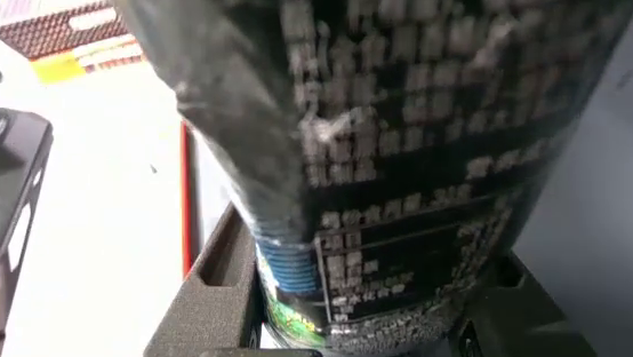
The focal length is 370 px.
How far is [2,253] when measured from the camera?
0.357m

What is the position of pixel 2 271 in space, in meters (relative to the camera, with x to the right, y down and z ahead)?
(-0.297, 0.088, 0.352)

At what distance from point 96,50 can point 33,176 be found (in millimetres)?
355

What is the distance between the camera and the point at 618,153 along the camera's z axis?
238 mm

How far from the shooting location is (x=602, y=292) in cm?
18.4

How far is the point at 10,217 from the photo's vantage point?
0.379 metres

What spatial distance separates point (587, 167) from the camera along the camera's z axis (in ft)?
0.776

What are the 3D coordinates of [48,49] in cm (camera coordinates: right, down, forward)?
(-46.9, -22.5, 65.6)

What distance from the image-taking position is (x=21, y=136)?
0.443 m

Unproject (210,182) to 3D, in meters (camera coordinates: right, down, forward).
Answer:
(-0.072, 0.003, 0.255)

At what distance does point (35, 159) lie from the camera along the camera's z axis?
1.435ft

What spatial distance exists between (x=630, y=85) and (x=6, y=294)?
1.755 ft

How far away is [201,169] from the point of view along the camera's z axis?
26.3 centimetres

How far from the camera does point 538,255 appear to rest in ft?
0.659
